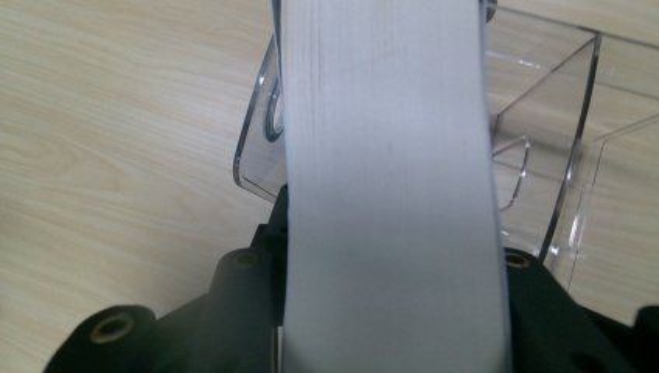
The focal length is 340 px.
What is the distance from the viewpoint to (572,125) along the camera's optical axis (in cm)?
29.3

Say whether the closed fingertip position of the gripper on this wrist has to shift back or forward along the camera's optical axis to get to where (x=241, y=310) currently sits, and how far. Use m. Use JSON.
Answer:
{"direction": "back", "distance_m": 0.050}

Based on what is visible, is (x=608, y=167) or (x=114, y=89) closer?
(x=608, y=167)

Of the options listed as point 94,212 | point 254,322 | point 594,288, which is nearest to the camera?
point 254,322

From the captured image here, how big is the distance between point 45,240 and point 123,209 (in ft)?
0.26

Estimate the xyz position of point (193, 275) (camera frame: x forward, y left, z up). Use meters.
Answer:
(0.295, 0.119, -0.079)

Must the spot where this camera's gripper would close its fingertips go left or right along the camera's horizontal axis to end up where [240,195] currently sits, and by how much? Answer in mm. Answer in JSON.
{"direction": "left", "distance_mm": 88}

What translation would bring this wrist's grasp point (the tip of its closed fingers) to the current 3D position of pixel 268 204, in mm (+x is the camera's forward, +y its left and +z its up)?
(187, 63, -10)

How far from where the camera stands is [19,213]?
31.6cm

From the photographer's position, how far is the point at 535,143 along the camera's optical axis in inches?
11.53

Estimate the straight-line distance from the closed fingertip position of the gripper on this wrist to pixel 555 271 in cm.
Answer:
25.1

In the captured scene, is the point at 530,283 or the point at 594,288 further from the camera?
the point at 594,288

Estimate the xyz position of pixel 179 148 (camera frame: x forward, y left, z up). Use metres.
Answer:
(0.313, 0.139, 0.035)

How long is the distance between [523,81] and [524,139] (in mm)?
52

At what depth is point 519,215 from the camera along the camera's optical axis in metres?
0.28

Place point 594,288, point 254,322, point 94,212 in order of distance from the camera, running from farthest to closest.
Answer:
point 94,212
point 594,288
point 254,322

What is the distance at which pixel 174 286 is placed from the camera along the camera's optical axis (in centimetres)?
29.5

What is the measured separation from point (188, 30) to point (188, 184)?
153mm

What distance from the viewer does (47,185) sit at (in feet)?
1.04

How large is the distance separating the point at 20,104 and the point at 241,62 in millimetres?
223

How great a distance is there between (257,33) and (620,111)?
0.34m

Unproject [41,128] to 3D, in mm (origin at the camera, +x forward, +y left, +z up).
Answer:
(326, 280, 56)

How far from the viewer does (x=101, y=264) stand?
0.30m

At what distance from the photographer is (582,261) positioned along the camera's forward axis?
0.28 meters

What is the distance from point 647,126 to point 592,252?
121mm

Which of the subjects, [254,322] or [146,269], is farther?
[146,269]

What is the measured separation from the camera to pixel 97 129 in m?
0.32
